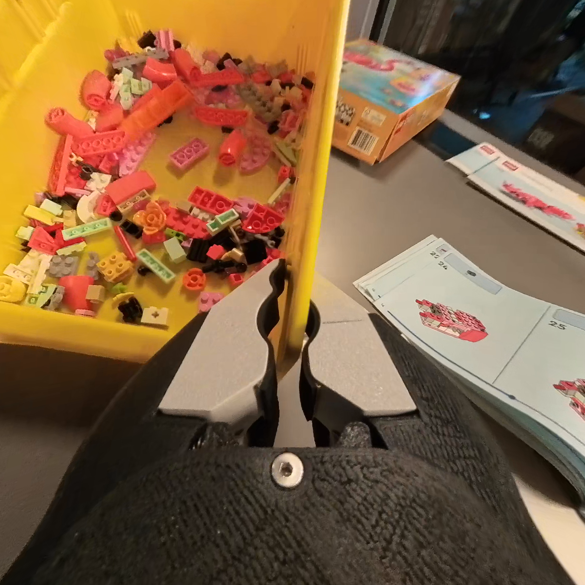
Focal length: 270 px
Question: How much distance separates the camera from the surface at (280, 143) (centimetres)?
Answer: 22.3 centimeters

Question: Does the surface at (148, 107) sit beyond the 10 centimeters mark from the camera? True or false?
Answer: True

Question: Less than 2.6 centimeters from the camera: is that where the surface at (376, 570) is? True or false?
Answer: False

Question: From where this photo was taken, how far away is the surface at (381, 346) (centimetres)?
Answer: 8.2 centimeters

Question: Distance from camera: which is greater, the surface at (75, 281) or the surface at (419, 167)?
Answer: The surface at (419, 167)

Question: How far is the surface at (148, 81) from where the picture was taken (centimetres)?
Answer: 22.6 centimeters

